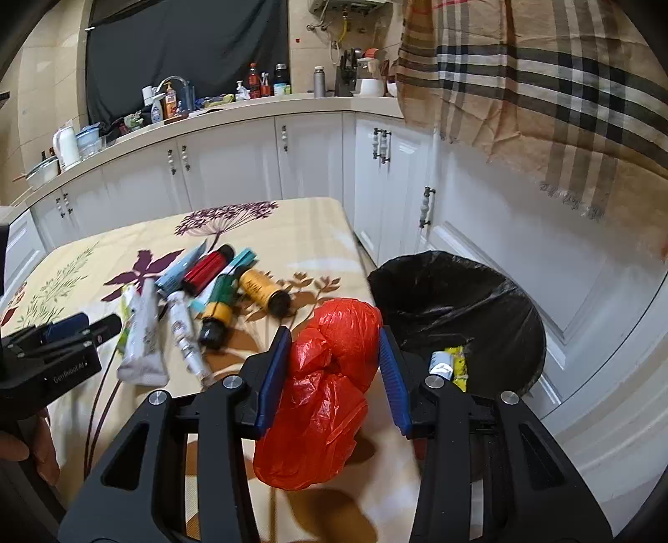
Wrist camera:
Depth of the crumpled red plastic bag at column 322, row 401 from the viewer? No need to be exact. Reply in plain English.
Relative to the camera, the crumpled red plastic bag at column 322, row 401 sits at a depth of 9 centimetres.
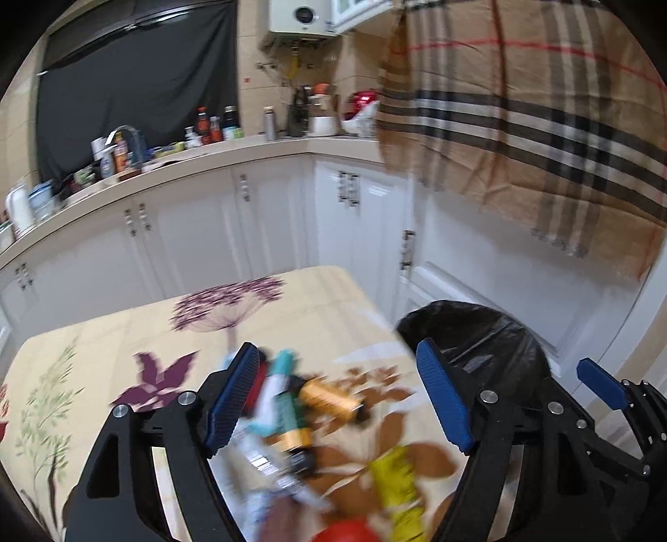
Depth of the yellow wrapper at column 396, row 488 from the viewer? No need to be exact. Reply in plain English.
Relative to the camera, the yellow wrapper at column 396, row 488 sits at a depth of 13 centimetres.
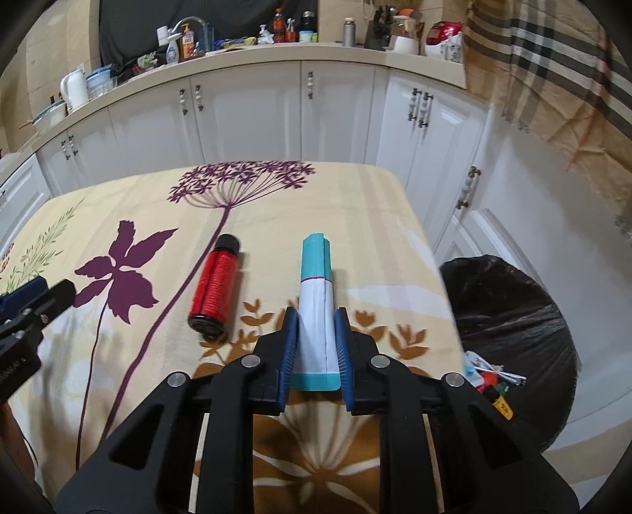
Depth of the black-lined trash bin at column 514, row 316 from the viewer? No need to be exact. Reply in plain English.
Relative to the camera, the black-lined trash bin at column 514, row 316 sits at a depth of 27 centimetres.
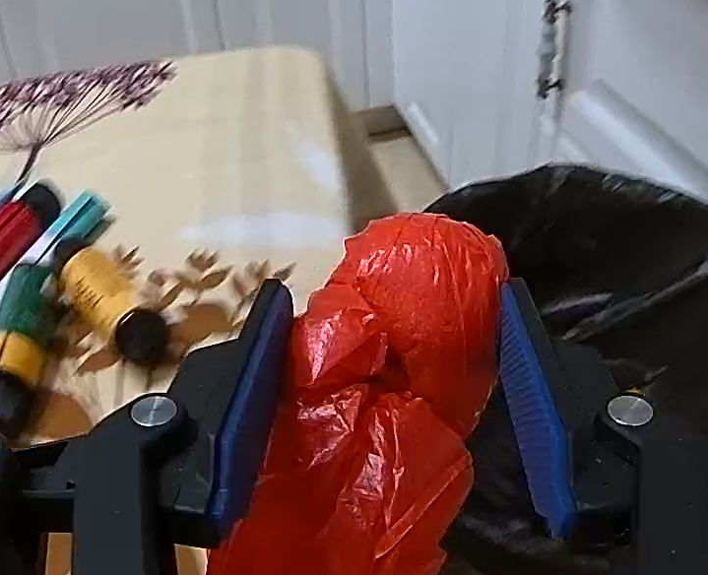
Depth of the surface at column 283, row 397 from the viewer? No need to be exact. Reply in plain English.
Relative to the camera, the surface at column 283, row 397 sits at a depth of 11 centimetres.
